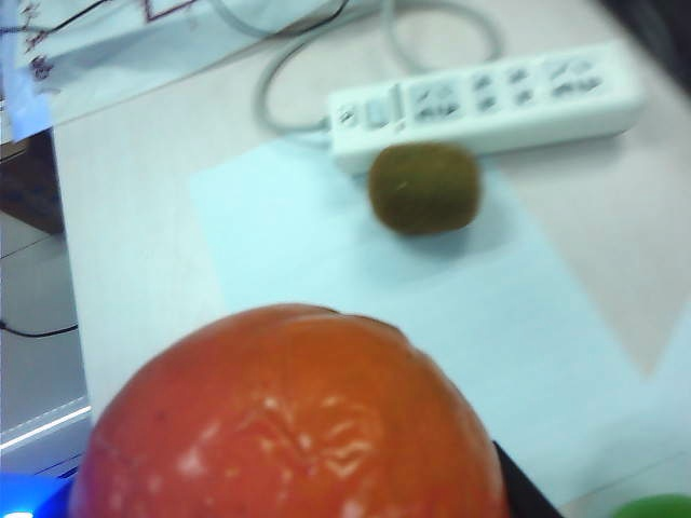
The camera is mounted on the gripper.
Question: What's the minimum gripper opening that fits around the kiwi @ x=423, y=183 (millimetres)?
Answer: Best guess: 66 millimetres.

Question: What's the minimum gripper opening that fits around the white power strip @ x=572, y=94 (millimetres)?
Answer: Best guess: 58 millimetres.

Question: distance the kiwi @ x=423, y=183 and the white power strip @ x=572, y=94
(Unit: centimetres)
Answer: Roughly 11.6 centimetres in a straight line.

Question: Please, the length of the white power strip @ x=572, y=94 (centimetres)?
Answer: Approximately 19.5 centimetres.

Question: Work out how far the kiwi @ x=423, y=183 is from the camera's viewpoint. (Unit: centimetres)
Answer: Maybe 28.6 centimetres.

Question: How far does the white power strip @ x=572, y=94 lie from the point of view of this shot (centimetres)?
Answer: Around 30.9 centimetres.

